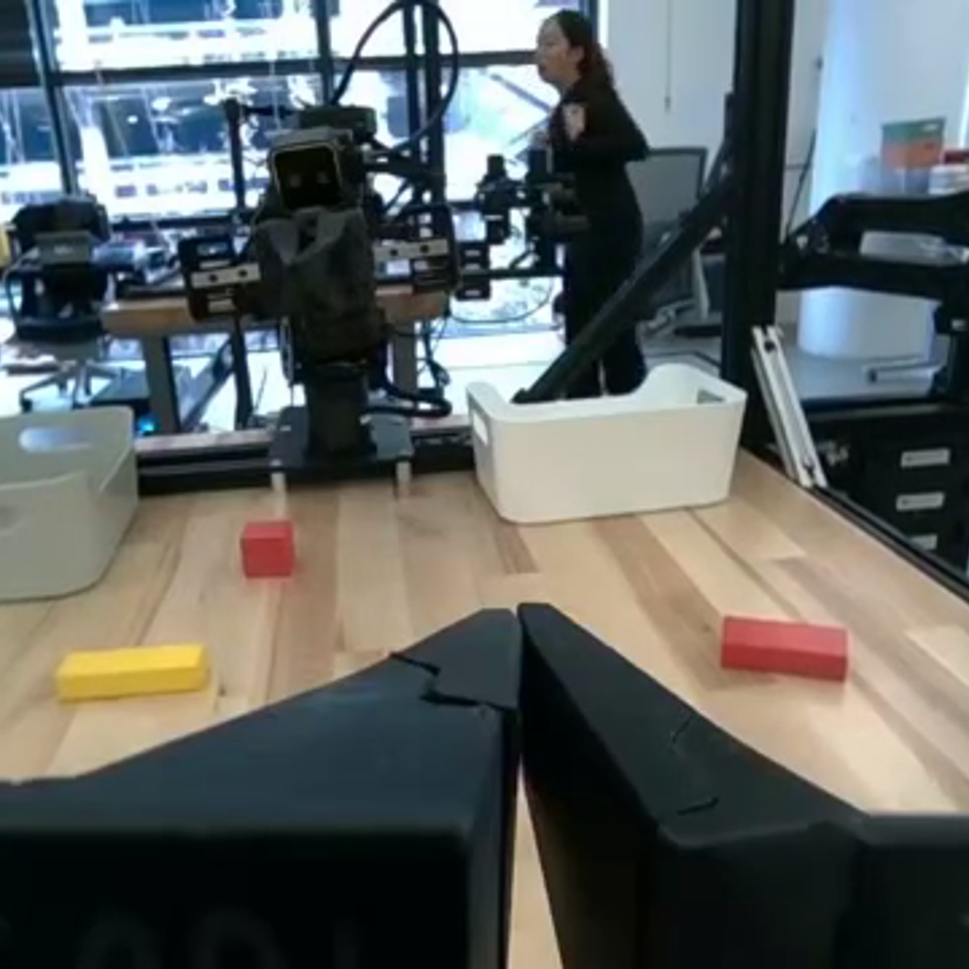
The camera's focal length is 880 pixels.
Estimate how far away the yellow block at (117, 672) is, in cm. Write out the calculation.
Actual size ≈ 7.9 cm
Opposite edges: (56, 678), (209, 665)
Size in the image = sqrt((209 - 56)^2 + (678 - 665)^2) = 154 px
Depth = focal length * actual size / size in the image = 880 * 7.9 / 154 = 45.1 cm
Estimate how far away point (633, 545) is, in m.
0.600
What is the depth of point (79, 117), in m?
3.692
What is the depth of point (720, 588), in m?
0.532
